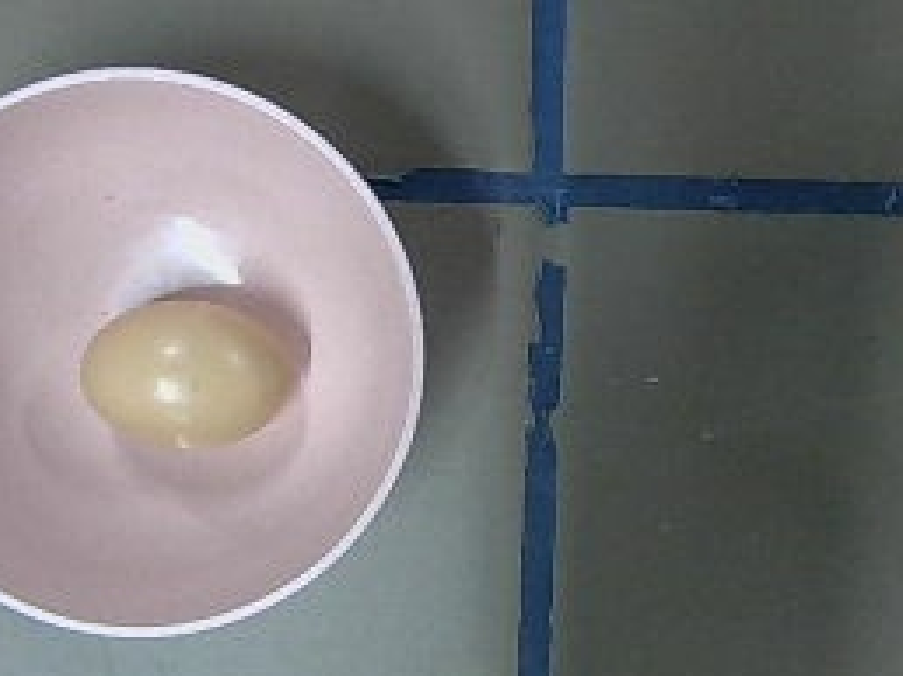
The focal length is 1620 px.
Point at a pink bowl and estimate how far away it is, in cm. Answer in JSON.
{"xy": [96, 194], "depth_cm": 47.0}
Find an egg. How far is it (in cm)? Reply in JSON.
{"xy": [190, 376], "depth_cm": 44.8}
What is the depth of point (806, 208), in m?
0.488
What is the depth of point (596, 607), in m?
0.500
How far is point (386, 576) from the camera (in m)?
0.498
